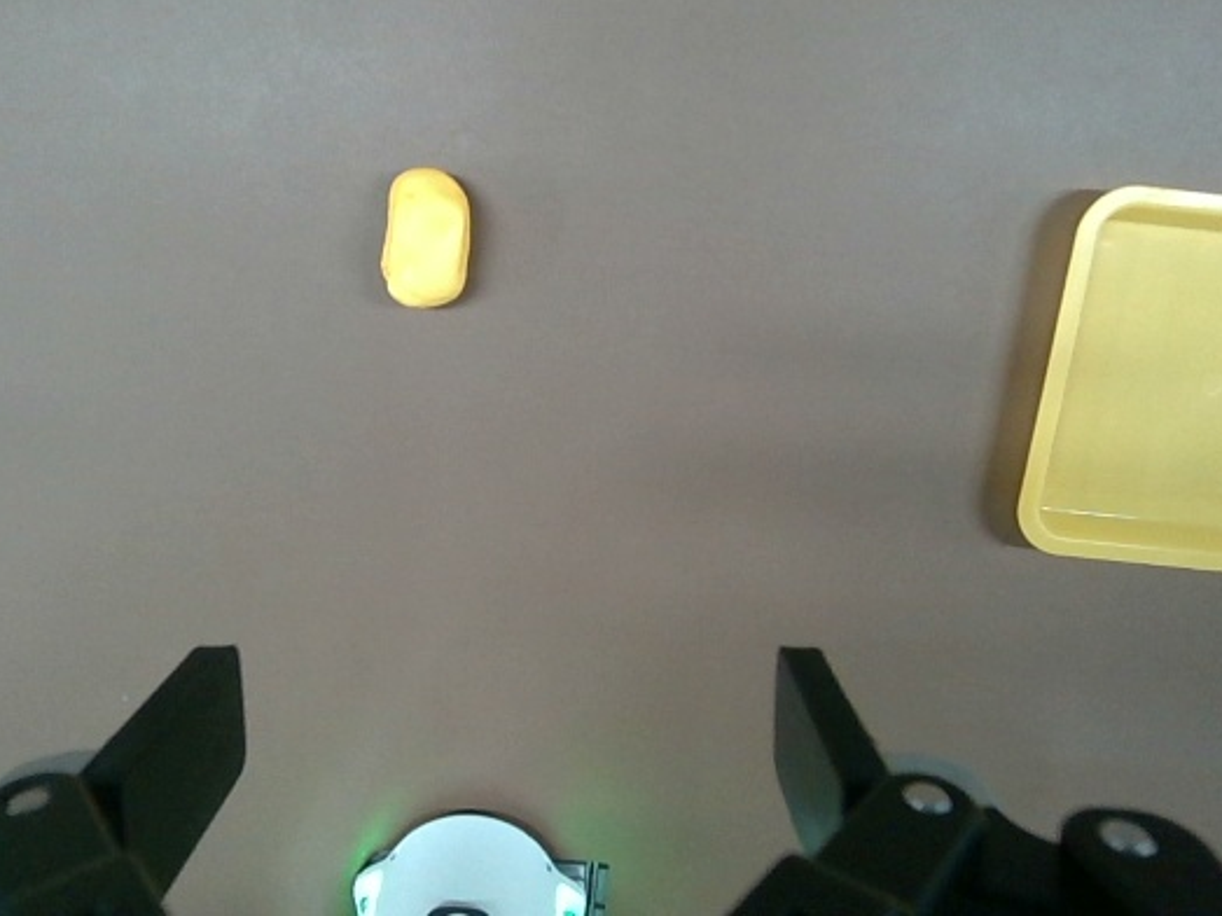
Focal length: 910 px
Going by the photo, to move the small oblong pale yellow potato to where the tray at (1171, 426) is, would you go right or left?
Right.
Quick check: is the small oblong pale yellow potato more than 8 centimeters wide? Return a boolean.
False
If the robot picked up the small oblong pale yellow potato and carried it over to the tray at (1171, 426), would it move up or down in the image?
Down.
